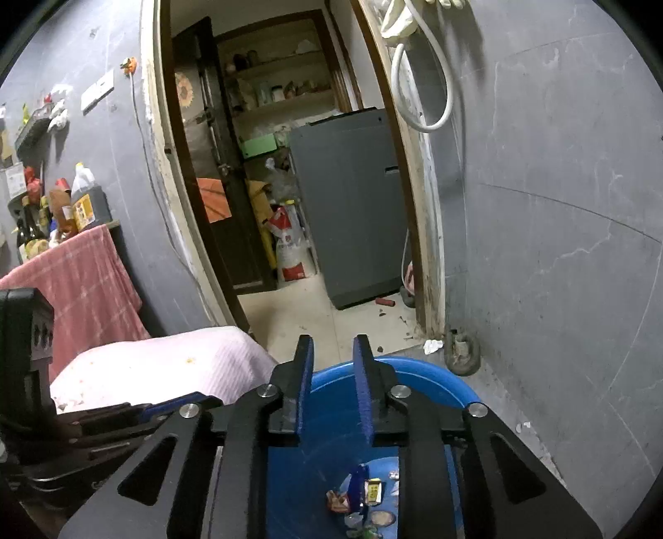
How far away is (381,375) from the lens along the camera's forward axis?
0.296 feet

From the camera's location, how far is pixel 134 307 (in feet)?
2.050

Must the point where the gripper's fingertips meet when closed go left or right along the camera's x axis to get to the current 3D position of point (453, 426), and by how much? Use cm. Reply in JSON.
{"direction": "right", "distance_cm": 3.8}

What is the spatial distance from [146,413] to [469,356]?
0.871 metres

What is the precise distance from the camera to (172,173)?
597 millimetres

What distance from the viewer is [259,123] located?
1626mm

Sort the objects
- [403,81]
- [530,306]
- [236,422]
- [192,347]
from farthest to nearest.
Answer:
[403,81] → [530,306] → [192,347] → [236,422]

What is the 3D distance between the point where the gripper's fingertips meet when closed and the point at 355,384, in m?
0.243

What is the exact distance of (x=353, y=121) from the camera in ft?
2.979

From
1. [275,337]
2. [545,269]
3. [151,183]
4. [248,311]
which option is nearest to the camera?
[545,269]

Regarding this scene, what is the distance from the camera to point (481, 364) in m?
0.729

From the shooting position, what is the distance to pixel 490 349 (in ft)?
2.255

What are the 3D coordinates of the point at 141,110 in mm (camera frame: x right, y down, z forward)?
(-571, -503, 491)

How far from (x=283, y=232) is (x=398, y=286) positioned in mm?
803

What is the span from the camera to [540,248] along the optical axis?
40.1cm

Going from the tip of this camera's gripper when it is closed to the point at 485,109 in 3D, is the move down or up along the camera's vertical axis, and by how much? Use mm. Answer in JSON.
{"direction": "up", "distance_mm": 427}

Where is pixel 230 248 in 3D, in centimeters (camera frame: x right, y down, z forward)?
(-62.9, -17.4, 154.2)

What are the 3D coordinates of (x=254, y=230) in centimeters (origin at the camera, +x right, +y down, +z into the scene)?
(-46.5, -28.4, 153.3)

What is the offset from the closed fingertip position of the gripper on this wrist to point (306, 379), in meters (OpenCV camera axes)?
(-0.010, 0.003, -0.038)

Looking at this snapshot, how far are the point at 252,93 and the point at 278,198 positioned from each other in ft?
3.028

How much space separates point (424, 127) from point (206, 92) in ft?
4.582

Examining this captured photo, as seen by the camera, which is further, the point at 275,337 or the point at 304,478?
the point at 275,337

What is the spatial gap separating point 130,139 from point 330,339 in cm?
108.3

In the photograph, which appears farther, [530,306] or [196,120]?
[196,120]

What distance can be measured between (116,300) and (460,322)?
115.0 centimetres

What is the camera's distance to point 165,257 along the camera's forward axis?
678 mm
